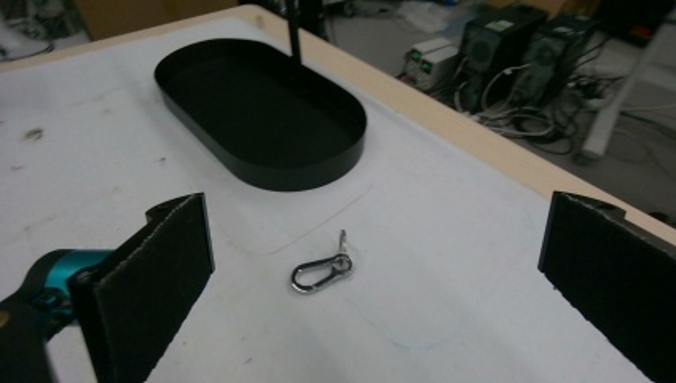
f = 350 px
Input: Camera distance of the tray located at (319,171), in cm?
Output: Roughly 30.5 centimeters.
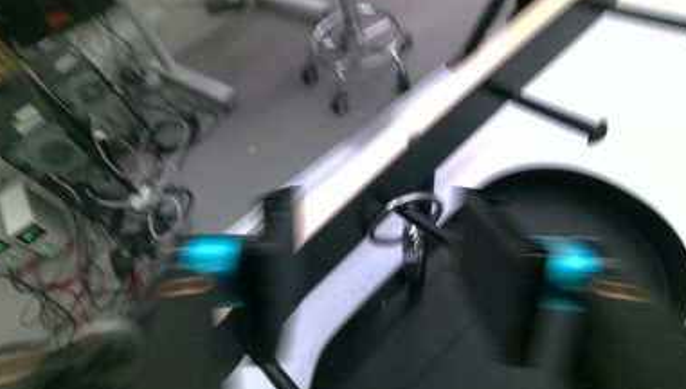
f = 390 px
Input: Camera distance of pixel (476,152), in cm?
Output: Roughly 36.6 centimeters.
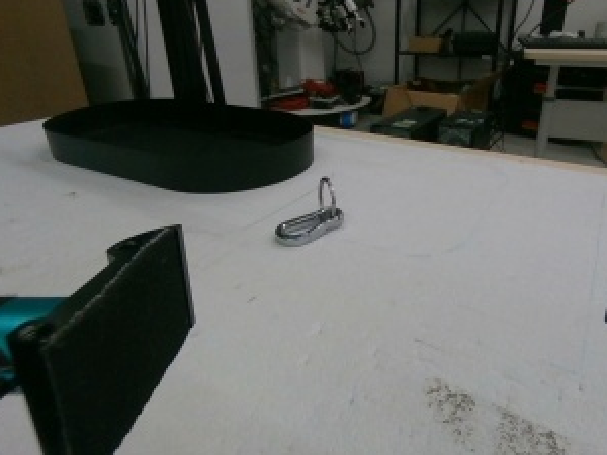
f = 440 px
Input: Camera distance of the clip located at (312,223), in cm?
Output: Roughly 28.1 centimeters.
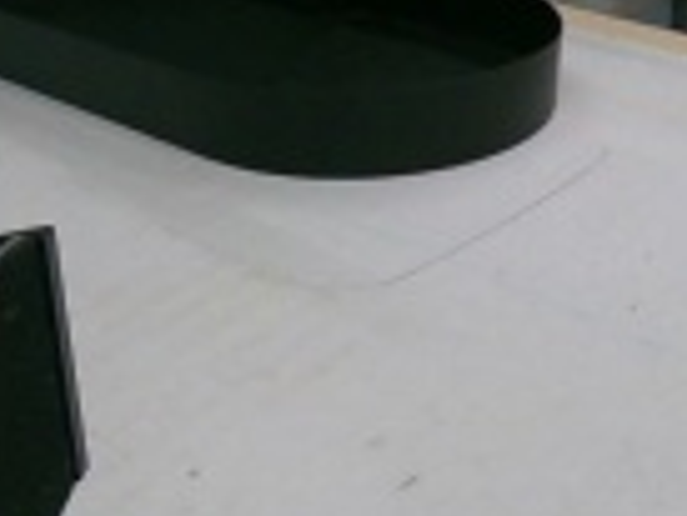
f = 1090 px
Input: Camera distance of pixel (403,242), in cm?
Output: Roughly 31.2 centimeters.
